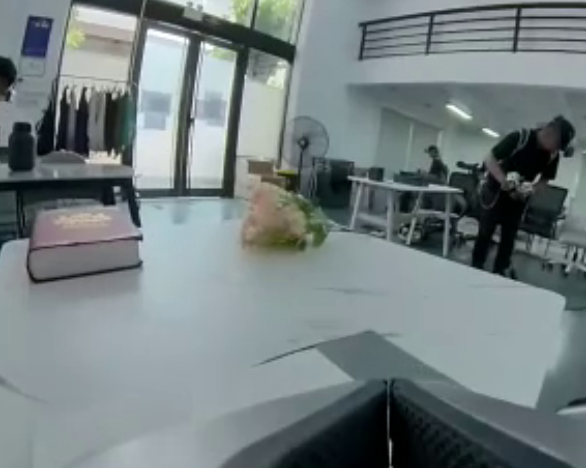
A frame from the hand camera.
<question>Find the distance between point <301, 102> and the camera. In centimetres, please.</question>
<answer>Depth: 518 centimetres.</answer>
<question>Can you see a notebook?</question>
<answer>yes</answer>
